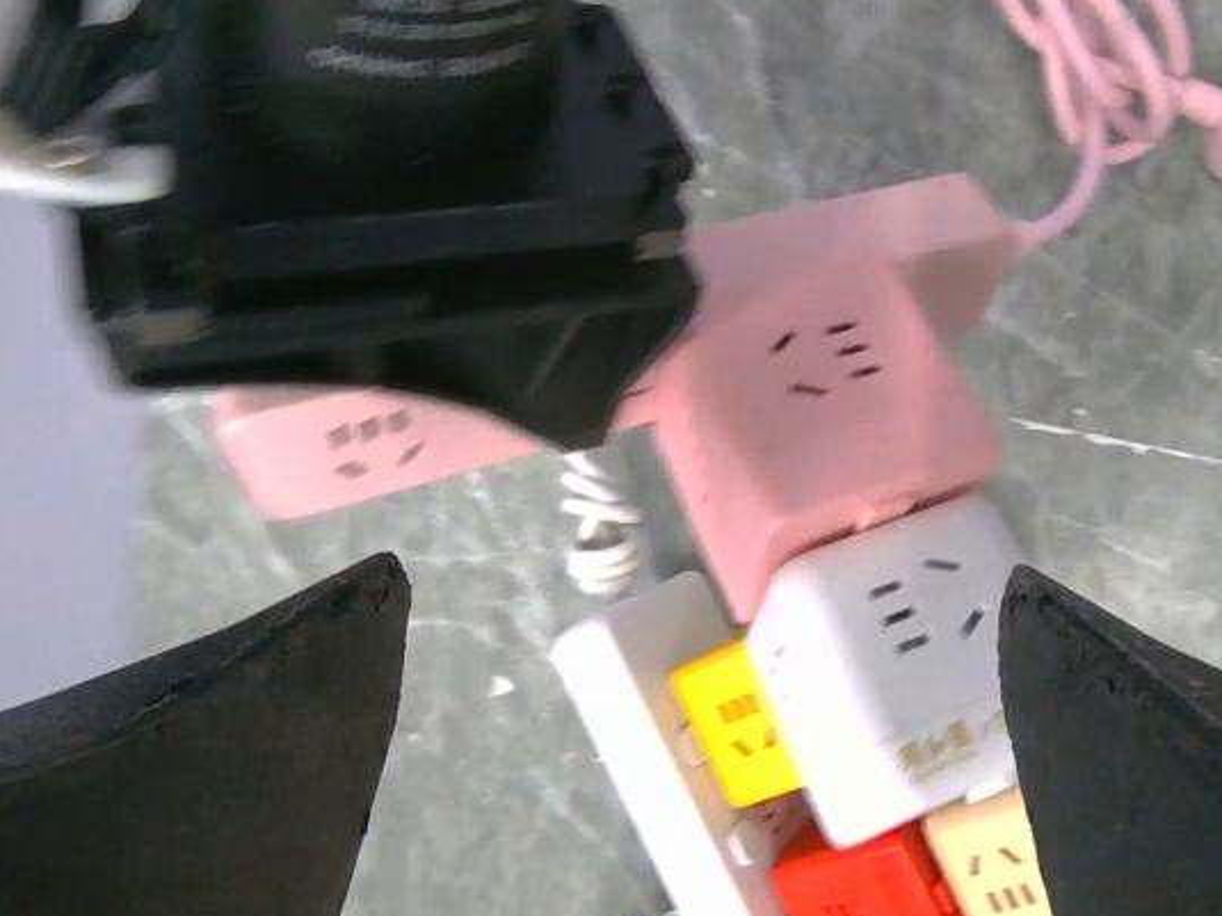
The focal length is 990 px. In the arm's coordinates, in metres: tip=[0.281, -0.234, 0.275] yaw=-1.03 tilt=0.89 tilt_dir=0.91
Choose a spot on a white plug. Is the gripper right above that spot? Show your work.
White plug: pixel (871, 638)
Where the gripper would land: (849, 524)
Gap right in the image ~ 0.008 m
Gap up in the image ~ -0.022 m
Image right, in the arm's axes = (cos(yaw), sin(yaw)) = (cos(-1.03), sin(-1.03)) = (0.515, -0.857)
Image up, in the arm's axes = (-sin(yaw), cos(yaw)) = (0.857, 0.515)
Move = gap right * image right + gap up * image up = 0.008 * (0.515, -0.857) + (-0.022) * (0.857, 0.515) = (-0.015, -0.018) m
New position = tip + move = (0.281, -0.234) + (-0.015, -0.018) = (0.266, -0.252) m
Distance to move = sqrt((-0.015)**2 + (-0.018)**2) = 0.023 m
Lined up (within 0.02 m)? 0.023 >= 0.02, so no
